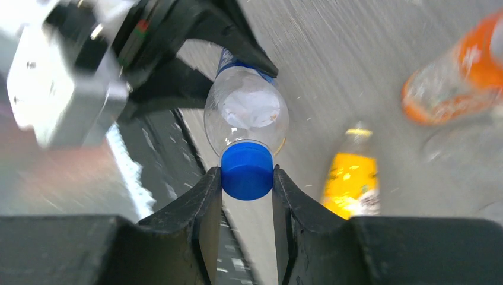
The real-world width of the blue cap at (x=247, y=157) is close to 27 millimeters.
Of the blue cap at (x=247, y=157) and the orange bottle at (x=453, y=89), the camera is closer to the blue cap.
